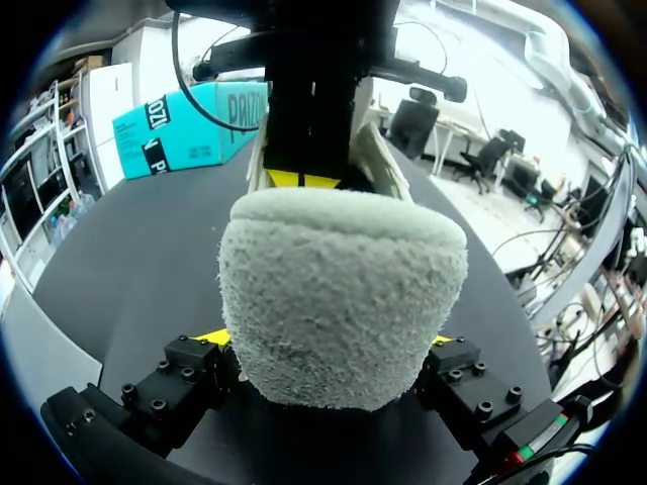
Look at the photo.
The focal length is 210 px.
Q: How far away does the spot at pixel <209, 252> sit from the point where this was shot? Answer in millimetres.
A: That's 177 millimetres.
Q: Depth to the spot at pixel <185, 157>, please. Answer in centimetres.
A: Somewhere near 31.1 centimetres.
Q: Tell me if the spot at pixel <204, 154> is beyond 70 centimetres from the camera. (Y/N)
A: N.
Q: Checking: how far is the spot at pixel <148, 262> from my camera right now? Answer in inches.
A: Looks like 6.3 inches.
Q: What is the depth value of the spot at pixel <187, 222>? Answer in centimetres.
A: That's 20.8 centimetres.
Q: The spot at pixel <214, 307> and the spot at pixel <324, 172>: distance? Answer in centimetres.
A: It's about 11.9 centimetres.
